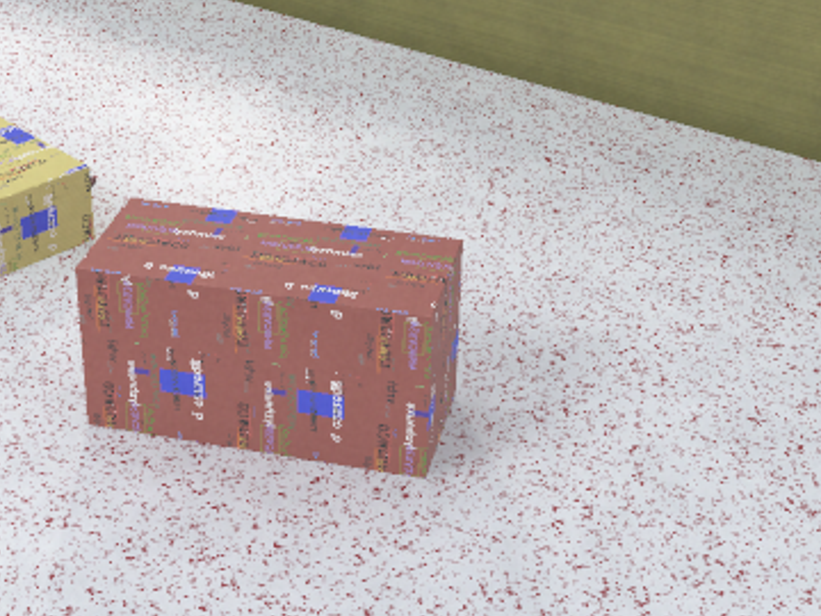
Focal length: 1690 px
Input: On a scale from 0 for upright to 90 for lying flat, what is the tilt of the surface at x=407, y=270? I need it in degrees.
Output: 90
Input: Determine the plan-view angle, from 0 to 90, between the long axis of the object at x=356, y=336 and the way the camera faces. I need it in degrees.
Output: 79
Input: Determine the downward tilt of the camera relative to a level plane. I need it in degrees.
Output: 31
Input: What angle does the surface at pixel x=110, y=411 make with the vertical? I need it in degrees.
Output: 0
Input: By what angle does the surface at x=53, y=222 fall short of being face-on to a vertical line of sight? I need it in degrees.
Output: 90
